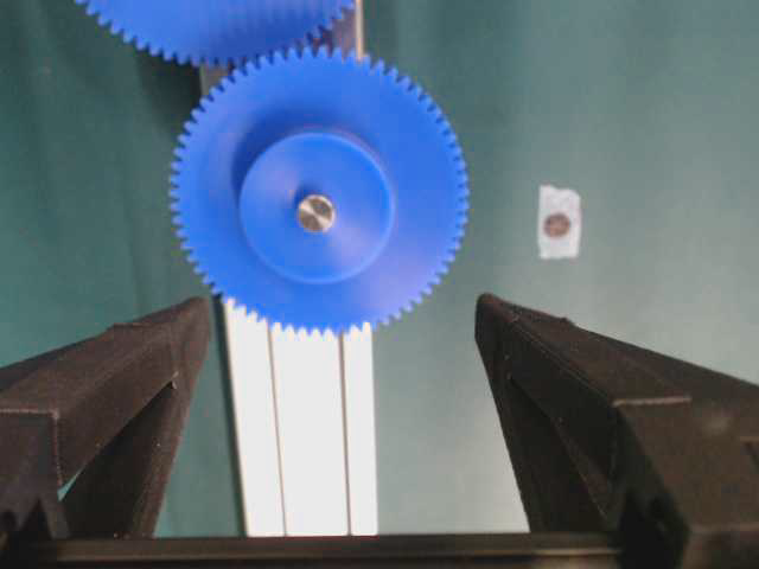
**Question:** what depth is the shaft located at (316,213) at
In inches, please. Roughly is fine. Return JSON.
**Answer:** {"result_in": 10}

